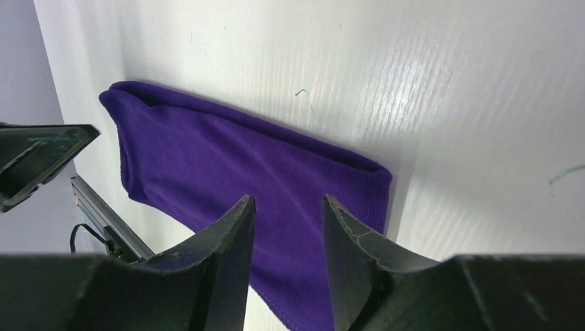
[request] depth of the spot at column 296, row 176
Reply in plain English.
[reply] Measured from the camera, the spot at column 296, row 176 is 20.2 cm away.
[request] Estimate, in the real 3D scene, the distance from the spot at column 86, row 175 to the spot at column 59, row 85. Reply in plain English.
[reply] Measured in 3D, the distance from the spot at column 86, row 175 to the spot at column 59, row 85 is 18.0 cm.
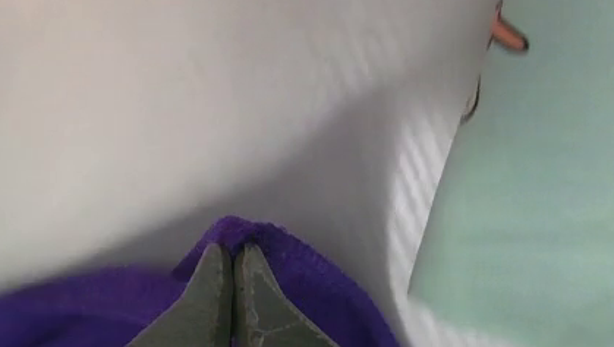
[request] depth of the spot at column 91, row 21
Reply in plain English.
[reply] Measured from the camera, the spot at column 91, row 21 is 21.8 cm away.
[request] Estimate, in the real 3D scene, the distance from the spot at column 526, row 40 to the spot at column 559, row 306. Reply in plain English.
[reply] Measured in 3D, the distance from the spot at column 526, row 40 to the spot at column 559, row 306 is 7.3 cm.
